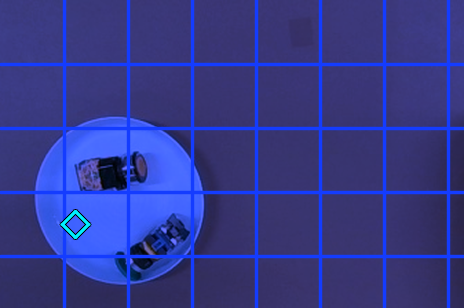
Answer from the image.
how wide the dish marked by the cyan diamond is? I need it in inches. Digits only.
7.3
